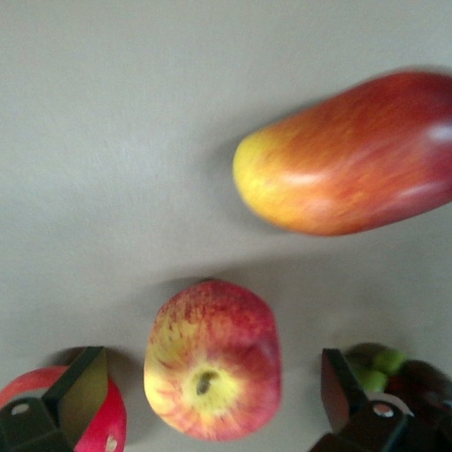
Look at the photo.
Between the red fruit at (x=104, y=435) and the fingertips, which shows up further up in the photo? the fingertips
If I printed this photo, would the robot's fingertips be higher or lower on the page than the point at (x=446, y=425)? higher
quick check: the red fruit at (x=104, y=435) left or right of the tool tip left
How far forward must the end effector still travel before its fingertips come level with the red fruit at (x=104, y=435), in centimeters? 2.4 centimeters
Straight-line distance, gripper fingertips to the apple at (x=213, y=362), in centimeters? 0.6 centimeters
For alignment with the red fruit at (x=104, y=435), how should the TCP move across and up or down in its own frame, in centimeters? 6.0 centimeters to the left / 4.9 centimeters down
